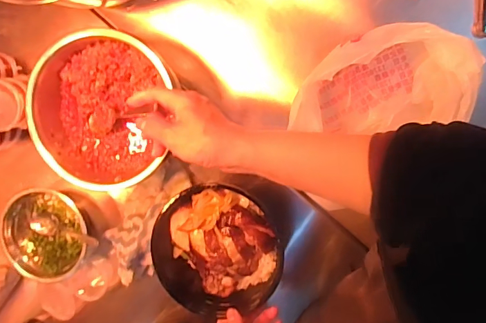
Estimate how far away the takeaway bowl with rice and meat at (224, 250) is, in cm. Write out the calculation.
Endpoints: (216, 184), (216, 317)
Real size ≈ 17.0 cm
Apparent size = 317 − 184 = 133 px
Focal length ≈ 400 px
Depth = focal length × real size / apparent size = 400 × 17.0 / 133 = 51.1 cm
